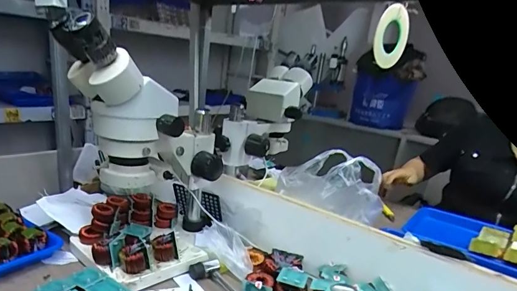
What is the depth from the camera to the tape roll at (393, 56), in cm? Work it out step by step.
Edge pixels: (400, 3), (383, 69)
True size parallel to the image plane ≈ 16.6 cm
Size in pixels = √((400 - 383)² + (69 - 3)²) = 68 px
Focal length ≈ 370 px
Distance = focal length · true size / size in pixels = 370 · 16.6 / 68 = 90.3 cm
